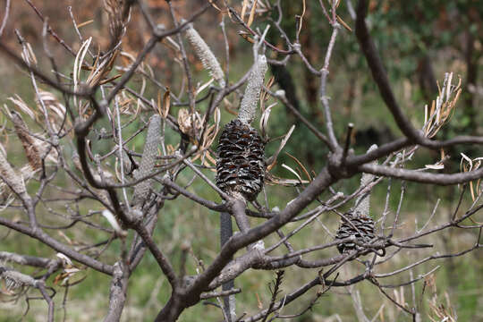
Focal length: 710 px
Input: How much distance separates the camera from the grey flower spike located at (148,160) in metres?
Output: 0.72 m.
Input: How much distance separates the camera from the dried flower spike located at (358,218) in metres?
Output: 0.77 m.
Input: How much distance separates the camera from the spot at pixel (230,134) in metres?
Output: 0.76 m.
Input: How much distance separates the camera from the spot at pixel (154,138) in metres?
Output: 0.73 m.
Input: How much distance separates the camera from the banksia cone located at (243,144) in metres?
Output: 0.76 m.
Input: How much distance separates the camera from the spot at pixel (365,235) in metres?
Output: 0.76 m.
Input: How much is the distance from the grey flower spike located at (148,160) to the banksia cone located at (243,144) in metres?
Output: 0.11 m.
